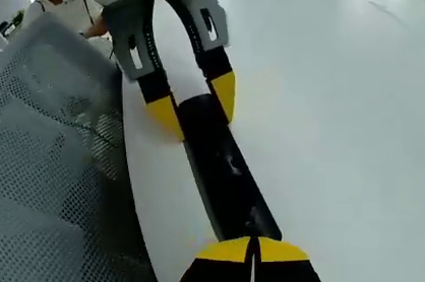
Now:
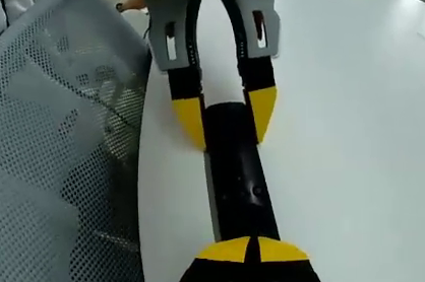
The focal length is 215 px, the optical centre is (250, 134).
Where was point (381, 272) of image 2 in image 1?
[376, 217]
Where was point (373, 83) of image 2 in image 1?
[329, 53]
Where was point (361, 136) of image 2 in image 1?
[325, 100]
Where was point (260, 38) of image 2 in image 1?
[211, 31]
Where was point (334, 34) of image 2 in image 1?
[285, 18]
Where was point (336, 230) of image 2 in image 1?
[320, 186]
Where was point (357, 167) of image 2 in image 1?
[327, 127]
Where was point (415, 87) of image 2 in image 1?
[372, 49]
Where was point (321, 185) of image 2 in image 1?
[296, 148]
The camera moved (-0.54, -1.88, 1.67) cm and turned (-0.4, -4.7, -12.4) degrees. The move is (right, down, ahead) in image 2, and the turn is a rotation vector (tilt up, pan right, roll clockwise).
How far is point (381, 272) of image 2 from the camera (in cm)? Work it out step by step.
Match in image 1: (376, 217)
Lens distortion: too large to triangulate
Estimated depth ≈ 11.5 cm
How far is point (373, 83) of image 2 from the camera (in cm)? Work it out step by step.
Match in image 1: (329, 53)
Lens distortion: too large to triangulate
Estimated depth ≈ 23.0 cm
